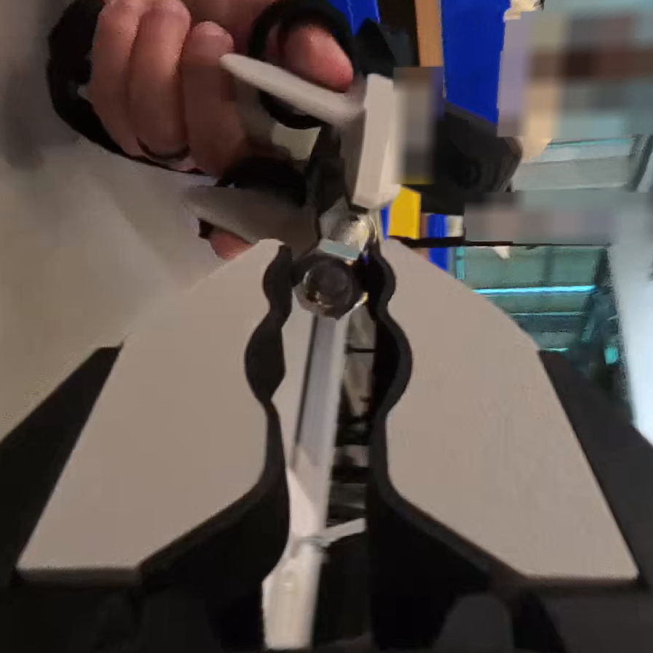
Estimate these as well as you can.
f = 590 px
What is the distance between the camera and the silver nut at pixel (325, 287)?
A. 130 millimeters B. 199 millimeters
A
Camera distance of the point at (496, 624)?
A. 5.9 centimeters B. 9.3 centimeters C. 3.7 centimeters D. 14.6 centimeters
A
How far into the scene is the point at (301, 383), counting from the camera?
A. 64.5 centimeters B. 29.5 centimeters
A
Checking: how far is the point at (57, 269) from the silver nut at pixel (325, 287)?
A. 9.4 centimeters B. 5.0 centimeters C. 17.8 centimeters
C
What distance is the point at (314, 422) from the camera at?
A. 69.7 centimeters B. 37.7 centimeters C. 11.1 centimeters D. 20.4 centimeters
A
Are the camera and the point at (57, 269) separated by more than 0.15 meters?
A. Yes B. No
A
